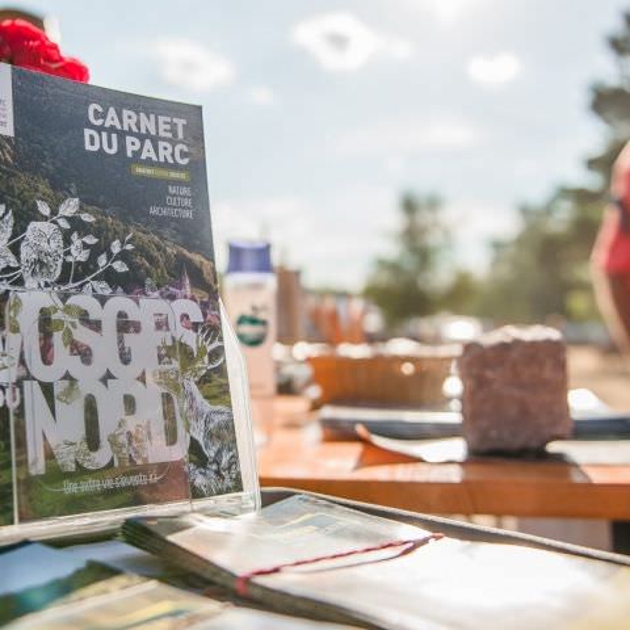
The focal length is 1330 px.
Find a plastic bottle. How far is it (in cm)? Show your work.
Pixel: (255, 322)
Edge pixels: (247, 240), (265, 440)
Size in pixels = √((265 − 247)² + (440 − 240)²) = 201 px
Real size ≈ 20.2 cm
Distance = focal length × real size / size in pixels = 1330 × 20.2 / 201 = 133.7 cm
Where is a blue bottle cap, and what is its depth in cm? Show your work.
Pixel: (250, 256)
Edge pixels: (230, 256), (271, 256)
Size in pixels = 271 − 230 = 41 px
Real size ≈ 4.3 cm
Distance = focal length × real size / size in pixels = 1330 × 4.3 / 41 = 139.5 cm
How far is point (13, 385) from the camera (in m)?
0.81
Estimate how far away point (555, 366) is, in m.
1.20
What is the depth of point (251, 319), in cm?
133.8
